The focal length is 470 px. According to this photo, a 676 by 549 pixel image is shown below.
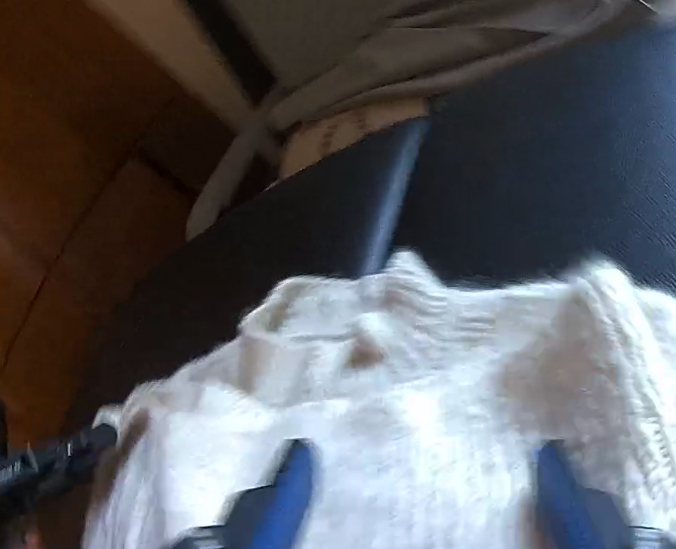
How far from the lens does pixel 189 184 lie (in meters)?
1.374

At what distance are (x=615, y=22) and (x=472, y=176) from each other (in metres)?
0.364

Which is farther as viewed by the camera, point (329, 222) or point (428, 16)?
point (428, 16)

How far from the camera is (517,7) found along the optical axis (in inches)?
22.51

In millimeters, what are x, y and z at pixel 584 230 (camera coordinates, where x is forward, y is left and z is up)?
(208, -121, 24)

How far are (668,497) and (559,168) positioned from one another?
206 millimetres

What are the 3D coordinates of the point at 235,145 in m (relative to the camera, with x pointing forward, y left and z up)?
(0.951, 0.224, 0.275)

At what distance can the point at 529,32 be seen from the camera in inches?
20.45

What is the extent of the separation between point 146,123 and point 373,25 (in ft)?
2.689

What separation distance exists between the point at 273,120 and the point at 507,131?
2.466 feet

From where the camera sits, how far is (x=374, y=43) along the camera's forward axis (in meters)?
0.745

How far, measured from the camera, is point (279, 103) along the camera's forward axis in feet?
3.227

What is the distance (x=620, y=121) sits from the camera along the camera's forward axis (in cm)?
23.0

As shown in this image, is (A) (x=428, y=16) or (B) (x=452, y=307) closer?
(B) (x=452, y=307)

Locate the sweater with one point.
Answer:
(439, 399)

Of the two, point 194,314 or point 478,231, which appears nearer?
point 478,231

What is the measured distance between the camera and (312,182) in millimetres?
479

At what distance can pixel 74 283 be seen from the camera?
1.122 m
